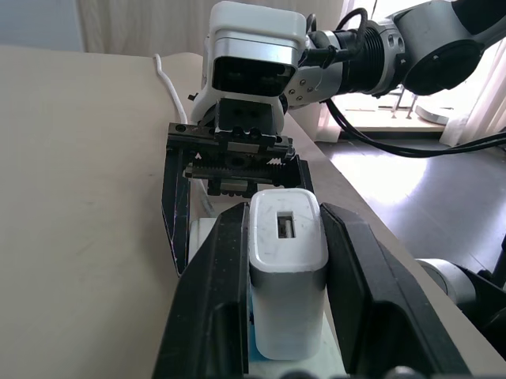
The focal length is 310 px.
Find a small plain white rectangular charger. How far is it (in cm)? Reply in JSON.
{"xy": [286, 272], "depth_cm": 8.1}
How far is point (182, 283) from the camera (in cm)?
6.4
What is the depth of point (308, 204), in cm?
10.1
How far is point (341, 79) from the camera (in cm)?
27.5
